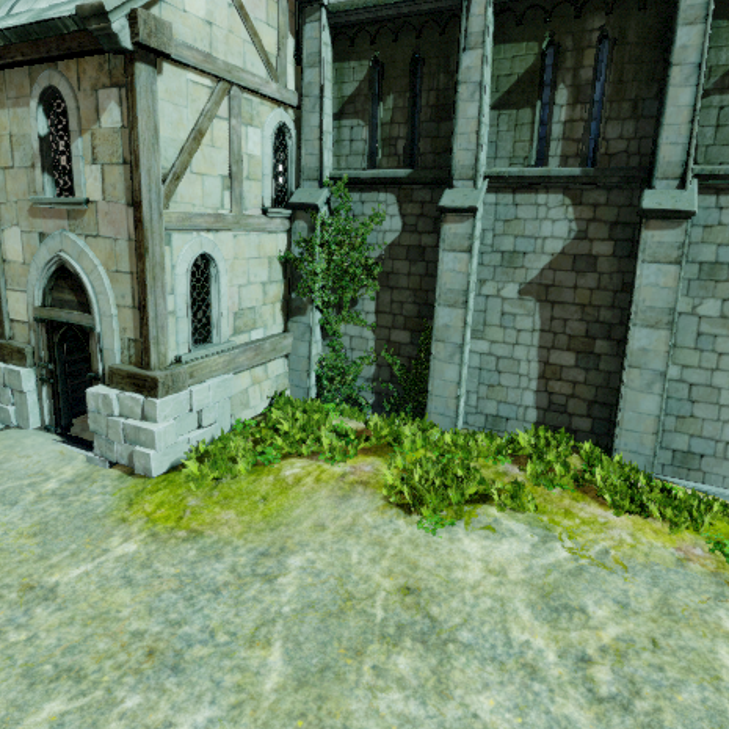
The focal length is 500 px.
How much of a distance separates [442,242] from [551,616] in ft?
22.6

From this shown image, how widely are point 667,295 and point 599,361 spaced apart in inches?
69.5

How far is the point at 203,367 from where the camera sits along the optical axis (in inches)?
383

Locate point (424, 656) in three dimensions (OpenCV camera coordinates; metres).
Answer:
(0.67, 3.16, 5.76)

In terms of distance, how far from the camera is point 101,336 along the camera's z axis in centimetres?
939

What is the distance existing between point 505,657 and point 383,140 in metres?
9.86

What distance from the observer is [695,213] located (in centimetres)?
803

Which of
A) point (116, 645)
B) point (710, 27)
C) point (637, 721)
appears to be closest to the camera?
point (637, 721)

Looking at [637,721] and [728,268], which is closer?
[637,721]

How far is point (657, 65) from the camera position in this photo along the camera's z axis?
8344 mm

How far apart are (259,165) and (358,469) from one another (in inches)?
264

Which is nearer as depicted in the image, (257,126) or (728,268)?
(728,268)

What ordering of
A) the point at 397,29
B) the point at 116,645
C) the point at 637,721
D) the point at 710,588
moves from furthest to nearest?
the point at 397,29 → the point at 710,588 → the point at 116,645 → the point at 637,721

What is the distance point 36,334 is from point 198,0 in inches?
276

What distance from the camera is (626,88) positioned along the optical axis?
8.64 meters

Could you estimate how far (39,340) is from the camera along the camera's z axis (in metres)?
10.2

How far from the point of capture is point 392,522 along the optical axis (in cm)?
785

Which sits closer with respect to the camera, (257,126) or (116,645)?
(116,645)

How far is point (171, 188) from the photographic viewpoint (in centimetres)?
862

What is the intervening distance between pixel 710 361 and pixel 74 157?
11.9 metres

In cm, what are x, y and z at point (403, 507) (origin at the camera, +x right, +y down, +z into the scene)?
(64, 221, 811)

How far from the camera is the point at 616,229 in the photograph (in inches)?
361

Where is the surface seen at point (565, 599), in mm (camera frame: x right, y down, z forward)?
(2443, 2813, 6257)
